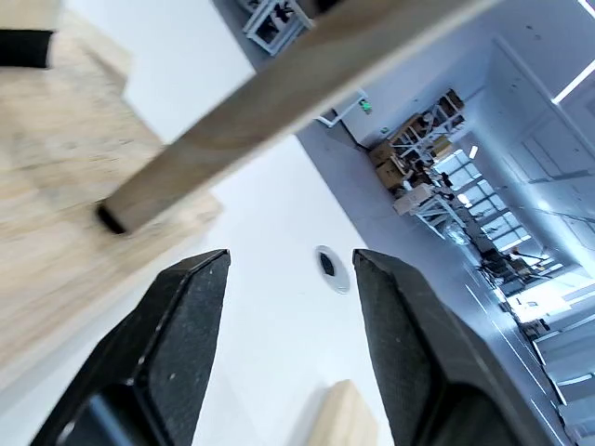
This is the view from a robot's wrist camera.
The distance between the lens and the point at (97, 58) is 16.7 centimeters.
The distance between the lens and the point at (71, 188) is 11.4 centimeters.
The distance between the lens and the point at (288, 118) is 8.3 centimeters.
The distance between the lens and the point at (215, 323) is 9.0 centimeters.
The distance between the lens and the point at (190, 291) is 7.0 centimeters.
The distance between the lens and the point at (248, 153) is 9.1 centimeters.
